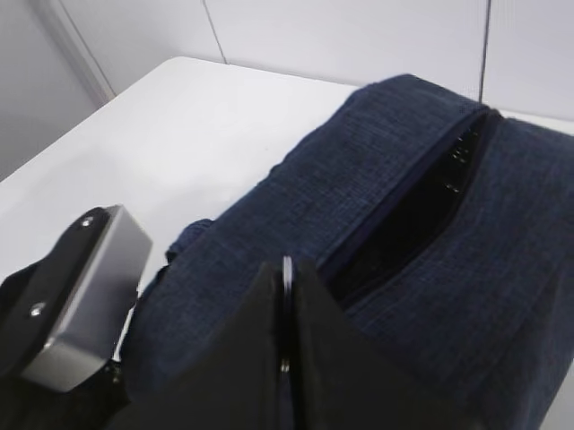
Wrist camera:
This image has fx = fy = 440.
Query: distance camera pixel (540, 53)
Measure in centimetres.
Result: 41.5 cm
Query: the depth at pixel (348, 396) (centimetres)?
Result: 6.3 cm
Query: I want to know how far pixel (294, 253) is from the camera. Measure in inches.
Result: 6.8 in
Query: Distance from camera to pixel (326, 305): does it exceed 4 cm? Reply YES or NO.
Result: YES
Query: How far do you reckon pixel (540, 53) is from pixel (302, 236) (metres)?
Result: 0.362 m
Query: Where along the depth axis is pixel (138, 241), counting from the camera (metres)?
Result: 0.207 m
